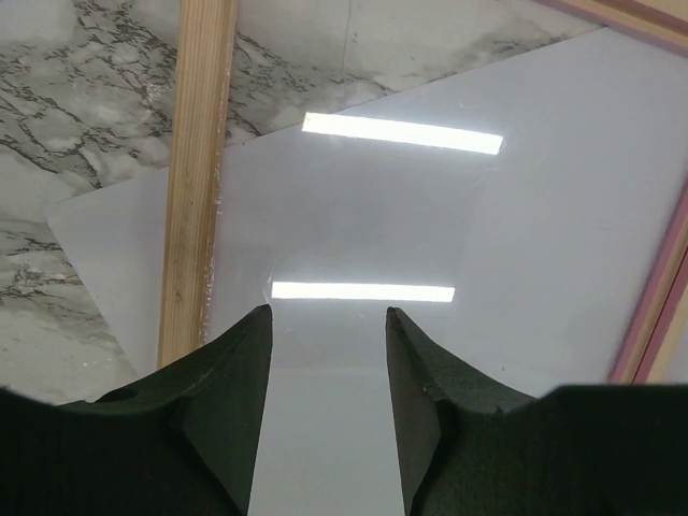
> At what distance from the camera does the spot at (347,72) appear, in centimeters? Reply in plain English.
The z-distance from the camera to the spot at (347,72) is 19.4cm.
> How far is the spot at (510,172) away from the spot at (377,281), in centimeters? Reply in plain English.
The distance separating the spot at (510,172) and the spot at (377,281) is roughly 9.7cm.
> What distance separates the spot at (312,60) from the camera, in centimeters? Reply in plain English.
The camera sees the spot at (312,60) at a depth of 18.8cm.
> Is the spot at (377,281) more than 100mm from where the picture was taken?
yes
